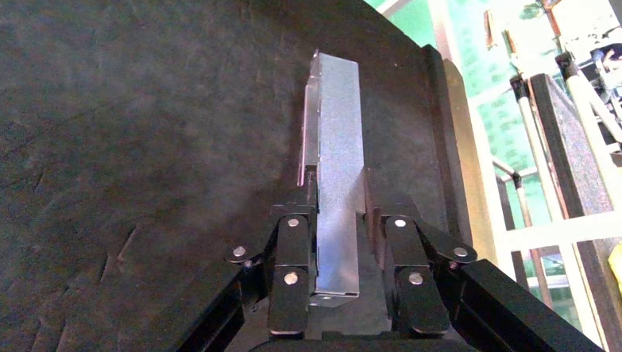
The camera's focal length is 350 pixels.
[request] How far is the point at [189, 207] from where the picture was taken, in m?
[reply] 0.180 m
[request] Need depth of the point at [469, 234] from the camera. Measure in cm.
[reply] 32.9 cm
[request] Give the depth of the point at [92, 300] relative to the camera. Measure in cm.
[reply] 14.4 cm
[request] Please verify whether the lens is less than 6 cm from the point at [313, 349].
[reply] no
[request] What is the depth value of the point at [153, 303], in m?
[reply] 0.158 m
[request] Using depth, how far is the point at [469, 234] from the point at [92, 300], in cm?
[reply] 30.6 cm
